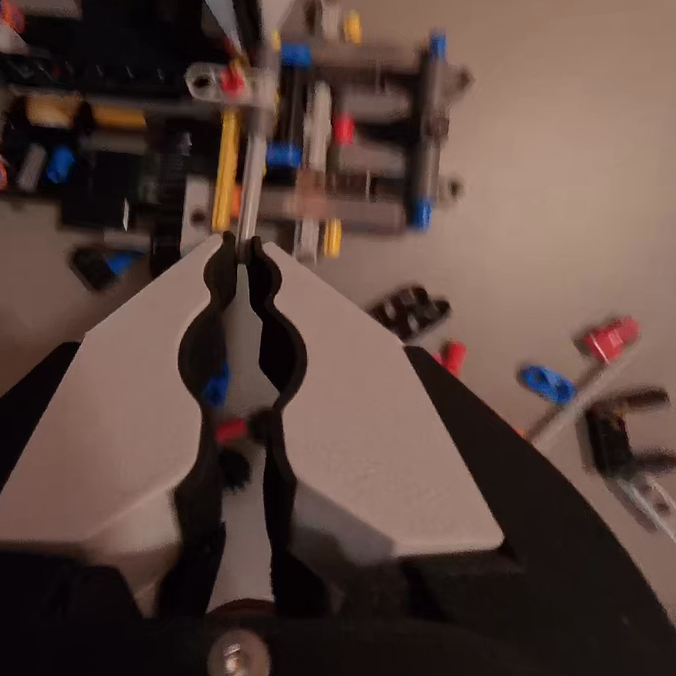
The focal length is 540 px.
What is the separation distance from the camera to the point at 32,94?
13.6 centimetres

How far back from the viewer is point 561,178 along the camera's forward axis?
0.184 meters

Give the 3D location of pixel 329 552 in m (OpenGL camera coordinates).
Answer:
(-0.002, -0.027, -0.074)

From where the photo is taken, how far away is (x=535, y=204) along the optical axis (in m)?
0.184

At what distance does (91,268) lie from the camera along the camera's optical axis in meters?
0.161

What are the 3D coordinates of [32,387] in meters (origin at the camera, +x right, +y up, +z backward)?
(-0.048, -0.008, -0.079)

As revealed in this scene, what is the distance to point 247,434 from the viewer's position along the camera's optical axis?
0.179 metres

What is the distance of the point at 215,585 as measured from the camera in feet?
0.612

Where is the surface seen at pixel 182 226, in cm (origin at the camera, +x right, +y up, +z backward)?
(-4.7, 3.3, -15.4)

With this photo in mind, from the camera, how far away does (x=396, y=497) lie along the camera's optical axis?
7.3 centimetres

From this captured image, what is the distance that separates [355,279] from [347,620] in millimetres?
129

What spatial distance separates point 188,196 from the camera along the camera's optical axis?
149 millimetres

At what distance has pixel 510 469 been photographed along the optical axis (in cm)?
8.0
